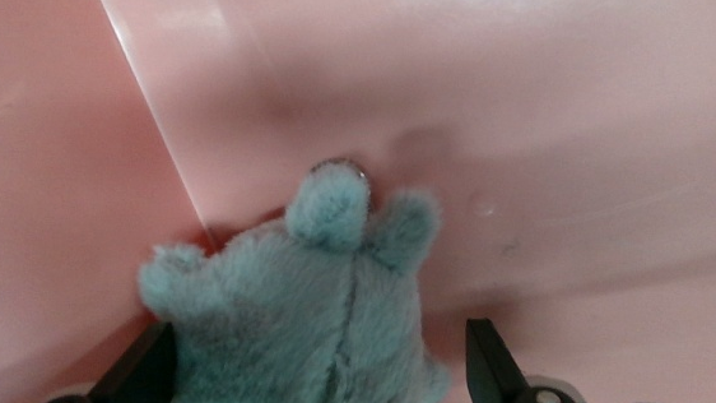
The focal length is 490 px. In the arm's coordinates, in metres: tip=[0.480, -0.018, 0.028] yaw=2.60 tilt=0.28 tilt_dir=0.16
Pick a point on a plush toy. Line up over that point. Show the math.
Plush toy: at (303, 357)
Going straight down, the gripper lands at: (321, 329)
Gap right in the picture ≈ 0.003 m
Gap up in the picture ≈ 0.011 m, after correcting for the viewing angle (in raw pixels, the point is below the landing spot)
Picture right, in the arm's axes = (cos(yaw), sin(yaw)) = (cos(2.60), sin(2.60)) = (-0.857, 0.516)
Picture up, in the arm's axes = (-sin(yaw), cos(yaw)) = (-0.516, -0.857)
Move = gap right × picture right + gap up × picture up = 0.003 × (-0.857, 0.516) + 0.011 × (-0.516, -0.857) = (-0.008, -0.008) m
New position = tip + move = (0.480, -0.018) + (-0.008, -0.008) = (0.472, -0.026) m
Distance to move = √((-0.008)² + (-0.008)²) = 0.011 m
Already lined up (within 0.02 m)? 0.011 < 0.02, so yes
